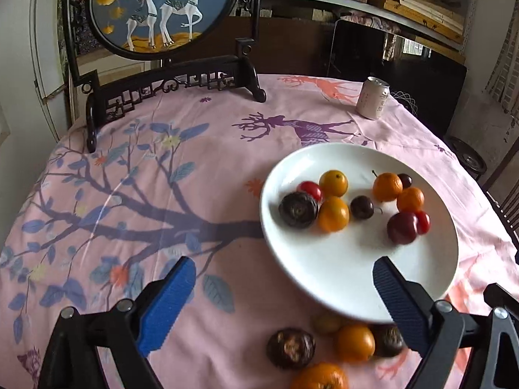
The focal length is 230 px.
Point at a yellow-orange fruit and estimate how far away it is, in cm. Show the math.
Location: (333, 214)
Edge pixels: (331, 232), (337, 197)
Size in pixels = √((337 - 331)² + (232 - 197)²) = 36 px
Physical size ≈ 3.8 cm
Distance from the camera = focal length × physical size / size in pixels = 230 × 3.8 / 36 = 24.3 cm
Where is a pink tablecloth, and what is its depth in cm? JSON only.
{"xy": [140, 218], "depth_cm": 23.8}
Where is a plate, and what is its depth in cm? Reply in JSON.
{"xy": [358, 286], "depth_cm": 21.0}
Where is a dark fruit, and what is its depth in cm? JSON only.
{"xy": [291, 347], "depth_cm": 15.4}
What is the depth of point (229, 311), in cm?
18.5
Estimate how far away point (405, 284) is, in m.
0.08
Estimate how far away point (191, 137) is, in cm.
34.2
